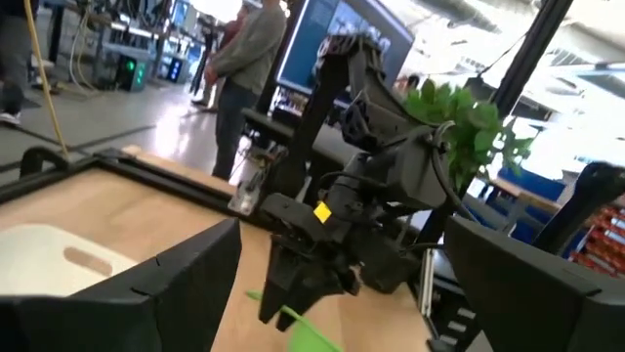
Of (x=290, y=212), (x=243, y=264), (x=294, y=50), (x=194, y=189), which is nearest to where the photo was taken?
(x=290, y=212)

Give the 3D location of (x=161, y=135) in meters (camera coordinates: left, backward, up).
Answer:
(1.669, -3.415, 0.473)

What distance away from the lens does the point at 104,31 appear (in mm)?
4224

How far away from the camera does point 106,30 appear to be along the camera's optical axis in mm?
4244

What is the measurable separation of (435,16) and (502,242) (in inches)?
188.69

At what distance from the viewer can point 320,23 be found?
1.011 meters

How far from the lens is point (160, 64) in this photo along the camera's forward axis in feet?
17.288

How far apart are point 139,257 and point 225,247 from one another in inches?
18.05

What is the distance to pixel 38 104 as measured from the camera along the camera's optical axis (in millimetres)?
2954

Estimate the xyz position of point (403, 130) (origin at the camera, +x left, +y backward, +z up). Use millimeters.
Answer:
(-106, -379, 58)

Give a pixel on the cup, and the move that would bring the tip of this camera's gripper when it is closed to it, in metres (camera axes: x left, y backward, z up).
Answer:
[308, 331], offset (0.021, -0.357, -0.207)

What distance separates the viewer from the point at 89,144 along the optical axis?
2596 mm

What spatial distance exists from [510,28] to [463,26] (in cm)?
54.0

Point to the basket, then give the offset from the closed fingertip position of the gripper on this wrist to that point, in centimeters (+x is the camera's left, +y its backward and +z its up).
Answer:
(59,259), offset (29.5, -23.7, -7.0)

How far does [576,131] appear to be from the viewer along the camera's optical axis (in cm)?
435.7

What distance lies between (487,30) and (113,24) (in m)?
4.971

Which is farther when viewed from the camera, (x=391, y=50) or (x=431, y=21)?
(x=431, y=21)

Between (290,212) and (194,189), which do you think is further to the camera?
(194,189)

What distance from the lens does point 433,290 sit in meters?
0.744
